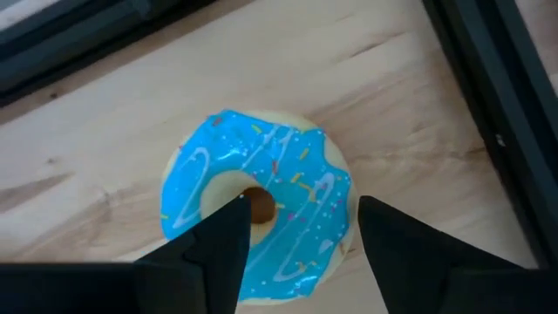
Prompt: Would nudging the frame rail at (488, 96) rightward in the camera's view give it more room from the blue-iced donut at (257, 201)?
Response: yes

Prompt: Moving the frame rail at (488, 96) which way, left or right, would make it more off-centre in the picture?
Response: right

